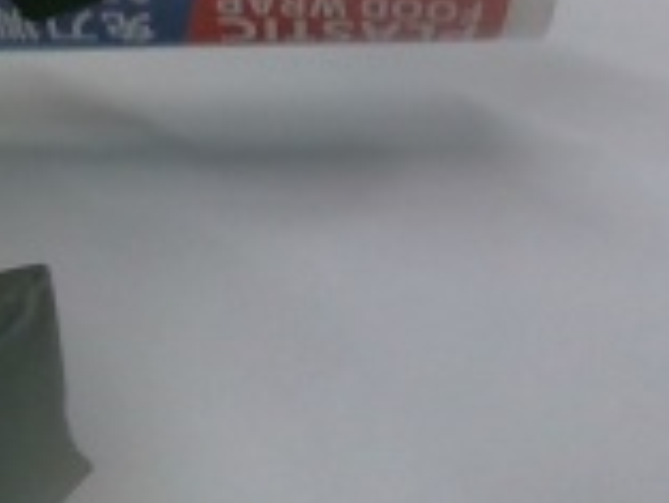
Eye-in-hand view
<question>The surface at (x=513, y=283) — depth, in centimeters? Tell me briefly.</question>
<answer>From the viewpoint of this photo, the surface at (x=513, y=283) is 25.2 cm away.</answer>
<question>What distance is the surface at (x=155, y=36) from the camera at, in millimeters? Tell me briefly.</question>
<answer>The range from the camera to the surface at (x=155, y=36) is 289 mm.</answer>
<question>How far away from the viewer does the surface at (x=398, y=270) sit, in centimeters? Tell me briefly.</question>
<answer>The range from the camera to the surface at (x=398, y=270) is 25.9 cm.</answer>
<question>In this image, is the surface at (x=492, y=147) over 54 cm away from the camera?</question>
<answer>No</answer>
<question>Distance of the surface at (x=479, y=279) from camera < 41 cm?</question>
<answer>Yes</answer>
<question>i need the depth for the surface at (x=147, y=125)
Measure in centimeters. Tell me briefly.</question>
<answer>From the lens, the surface at (x=147, y=125) is about 33.7 cm away.</answer>
